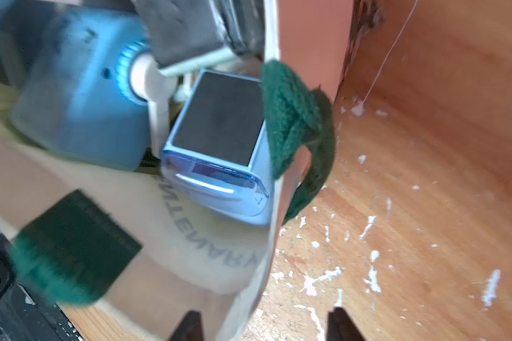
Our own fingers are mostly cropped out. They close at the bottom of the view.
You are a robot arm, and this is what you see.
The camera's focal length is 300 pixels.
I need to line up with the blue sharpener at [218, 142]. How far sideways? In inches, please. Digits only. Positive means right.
-0.9
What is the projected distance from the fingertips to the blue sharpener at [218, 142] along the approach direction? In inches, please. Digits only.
2.7
